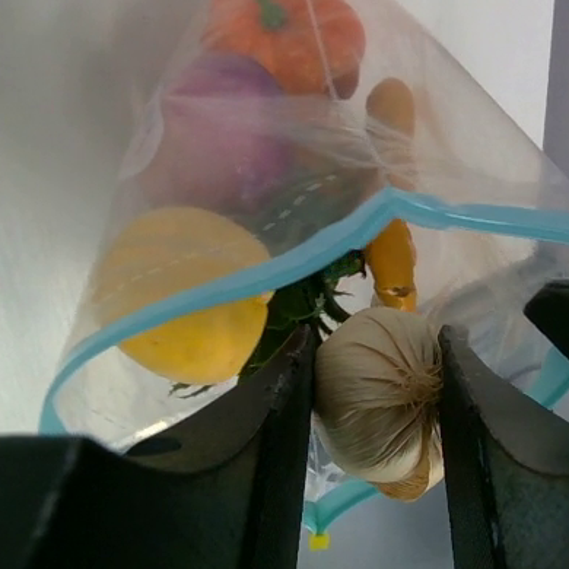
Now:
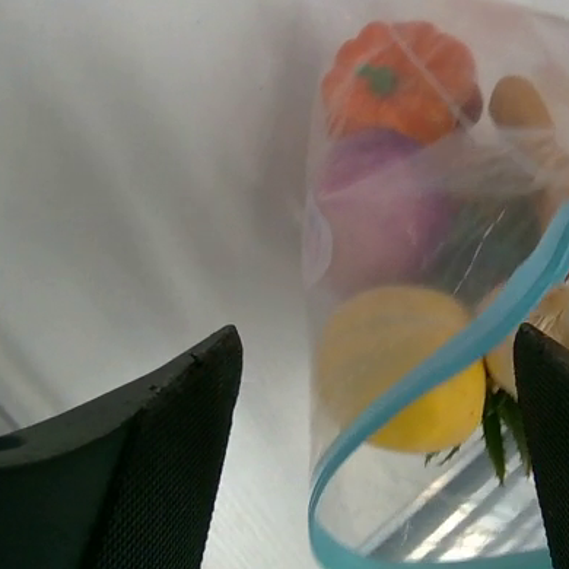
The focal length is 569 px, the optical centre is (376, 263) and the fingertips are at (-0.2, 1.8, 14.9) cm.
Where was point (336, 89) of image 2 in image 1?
[226, 2]
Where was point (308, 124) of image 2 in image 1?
[187, 22]
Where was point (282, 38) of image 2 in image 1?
out of view
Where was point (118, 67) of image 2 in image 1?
out of view
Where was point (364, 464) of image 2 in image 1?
[112, 367]
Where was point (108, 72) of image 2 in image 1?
out of view
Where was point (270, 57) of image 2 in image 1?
out of view
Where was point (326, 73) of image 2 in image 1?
out of view
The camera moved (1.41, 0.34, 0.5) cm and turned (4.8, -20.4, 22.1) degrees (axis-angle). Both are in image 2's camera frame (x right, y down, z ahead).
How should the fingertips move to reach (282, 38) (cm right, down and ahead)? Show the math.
In image 1: out of view, so can't triangulate
Estimated depth ≈ 33.8 cm
Right of the camera = (x - centre x) * depth / focal length = (282 - 376) * 33.8 / 569 = -5.6 cm
Down from the camera = (y - centre y) * depth / focal length = (38 - 263) * 33.8 / 569 = -13.4 cm
From the fingertips = (right, down, depth) - fingertips = (-5.6, -13.4, 33.8) - (-0.2, 1.8, 14.9) = (-5.4, -15.2, 18.9) cm
Would closing now pinch that exact spot? no
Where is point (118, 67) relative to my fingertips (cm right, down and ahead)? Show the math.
In image 1: out of view, so can't triangulate
Estimated depth ≈ 29.7 cm
Right of the camera = (x - centre x) * depth / focal length = (118 - 376) * 29.7 / 569 = -13.5 cm
Down from the camera = (y - centre y) * depth / focal length = (67 - 263) * 29.7 / 569 = -10.2 cm
From the fingertips = (right, down, depth) - fingertips = (-13.5, -10.2, 29.7) - (-0.2, 1.8, 14.9) = (-13.3, -12.0, 14.8) cm
Would closing now pinch that exact spot? no
